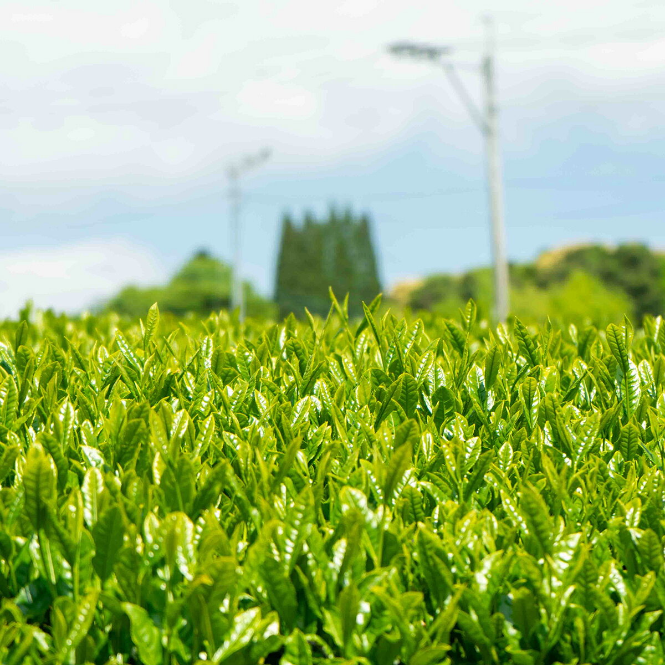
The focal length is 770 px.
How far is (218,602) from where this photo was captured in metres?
1.59

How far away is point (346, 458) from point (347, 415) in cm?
25

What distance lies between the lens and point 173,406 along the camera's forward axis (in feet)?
8.53

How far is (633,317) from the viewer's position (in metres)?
66.2

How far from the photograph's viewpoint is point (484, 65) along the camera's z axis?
22.3 m

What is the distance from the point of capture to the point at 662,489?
6.53ft

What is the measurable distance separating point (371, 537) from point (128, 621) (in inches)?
22.1

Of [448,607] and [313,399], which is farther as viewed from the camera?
[313,399]

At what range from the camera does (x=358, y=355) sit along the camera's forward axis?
3188 mm

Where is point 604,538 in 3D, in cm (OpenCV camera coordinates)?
(65, 50, 187)

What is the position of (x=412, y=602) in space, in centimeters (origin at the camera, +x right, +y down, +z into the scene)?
(17, 57, 164)

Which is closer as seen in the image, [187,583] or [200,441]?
[187,583]

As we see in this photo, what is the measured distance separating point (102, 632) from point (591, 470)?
4.19 ft

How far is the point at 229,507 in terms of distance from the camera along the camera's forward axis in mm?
2033

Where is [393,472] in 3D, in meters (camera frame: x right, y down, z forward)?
(0.15, 0.35, 1.92)

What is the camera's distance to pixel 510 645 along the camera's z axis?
168 centimetres

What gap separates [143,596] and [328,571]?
1.33ft

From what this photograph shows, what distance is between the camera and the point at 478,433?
2498mm

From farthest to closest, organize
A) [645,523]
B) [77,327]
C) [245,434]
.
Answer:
1. [77,327]
2. [245,434]
3. [645,523]

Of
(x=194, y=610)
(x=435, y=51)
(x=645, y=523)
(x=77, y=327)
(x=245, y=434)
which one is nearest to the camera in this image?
(x=194, y=610)

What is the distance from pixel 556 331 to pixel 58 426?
2.56 m

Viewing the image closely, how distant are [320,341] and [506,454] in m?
1.39

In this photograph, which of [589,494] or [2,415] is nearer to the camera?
[589,494]
